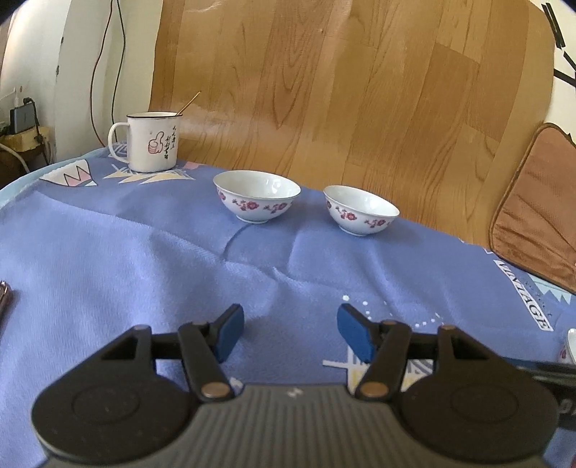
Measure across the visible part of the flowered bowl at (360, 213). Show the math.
Actual span ≈ 7.4 cm
Edges: (326, 202), (390, 223)
Span in the image = √((390 - 326)² + (223 - 202)²) = 67 px
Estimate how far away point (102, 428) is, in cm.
3.7
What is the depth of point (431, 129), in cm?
38.2
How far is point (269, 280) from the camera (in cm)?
20.4
